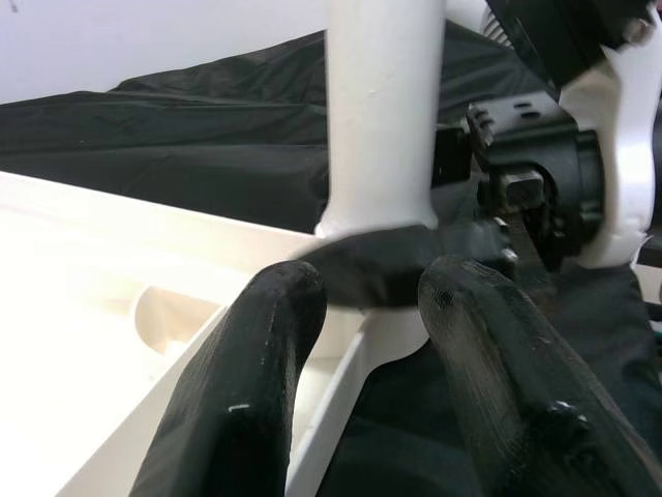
I want to know how far the spot at (567, 50) is from the camera. Tell me briefly. -> I'd say 0.12 meters.
Which is more close to camera, the spot at (127, 218) or the spot at (547, 287)? Tell me briefly. -> That would be the spot at (547, 287).
closer to camera: the spot at (367, 139) or the spot at (152, 210)? Tell me briefly. -> the spot at (367, 139)
The spot at (372, 327) — depth? Tell me briefly. -> Its depth is about 0.15 meters.
What depth does the camera see the spot at (606, 109) at? Tell me briefly. -> I'd say 0.12 meters.
